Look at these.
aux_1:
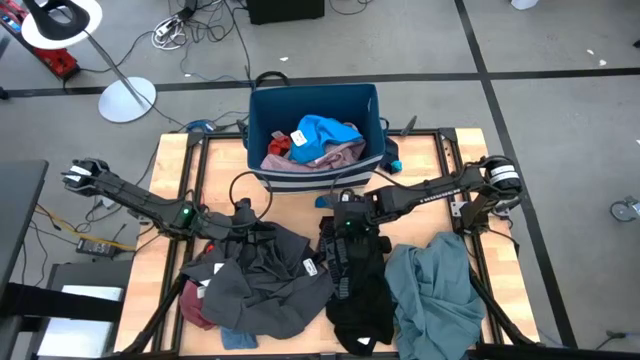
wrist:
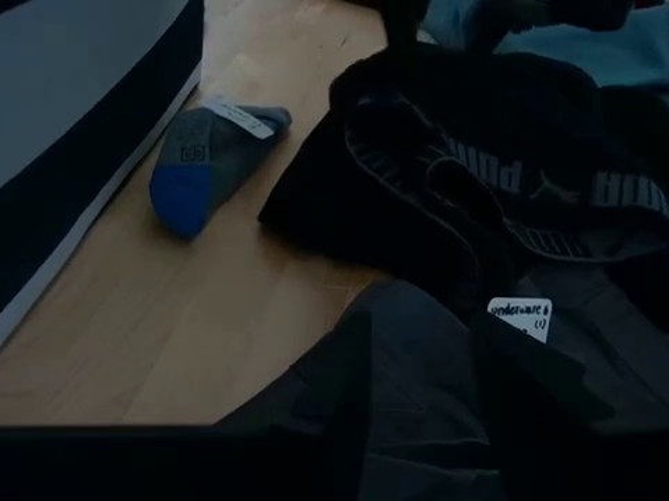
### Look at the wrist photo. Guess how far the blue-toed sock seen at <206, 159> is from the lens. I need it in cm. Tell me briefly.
Around 29.5 cm.

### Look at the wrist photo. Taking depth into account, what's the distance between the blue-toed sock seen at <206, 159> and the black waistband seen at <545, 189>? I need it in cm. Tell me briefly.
They're about 22.1 cm apart.

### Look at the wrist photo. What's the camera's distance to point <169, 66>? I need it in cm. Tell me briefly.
It's roughly 32.9 cm from the lens.

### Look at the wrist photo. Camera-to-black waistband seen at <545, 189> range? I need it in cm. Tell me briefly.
I'd estimate 28.8 cm.

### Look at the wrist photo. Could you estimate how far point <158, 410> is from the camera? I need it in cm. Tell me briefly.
Close to 22.8 cm.

